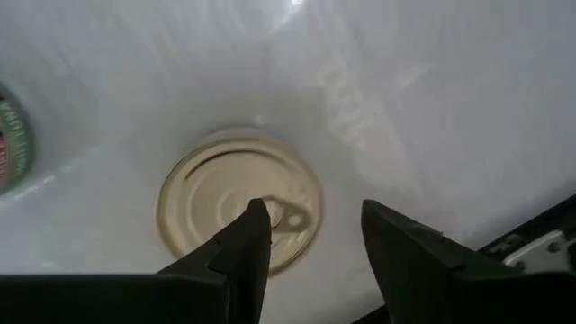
Estimate the camera's range to the spot at pixel (554, 89). No need to be exact.

about 20 cm

Where along the depth axis is the spot at pixel (380, 90), counting from the camera? No need to be exact.

about 18 cm

Give an estimate of the distance between the spot at pixel (167, 142) and the spot at pixel (39, 147). No need to be exact.

about 7 cm

Which object lies further away from the lens, the spot at pixel (9, 159) or the spot at pixel (533, 205)?

the spot at pixel (533, 205)

In this picture, how far from the camera is the spot at pixel (39, 147)? No need to be exact.

about 16 cm

What's the z-distance of the spot at pixel (121, 100) from the camera? No need to be exact.

about 16 cm

The spot at pixel (167, 142) — depth? No need to be exact.

about 17 cm

What is the Euclidean distance between the spot at pixel (380, 90) and the spot at pixel (9, 159)? No need to be exact.

about 21 cm

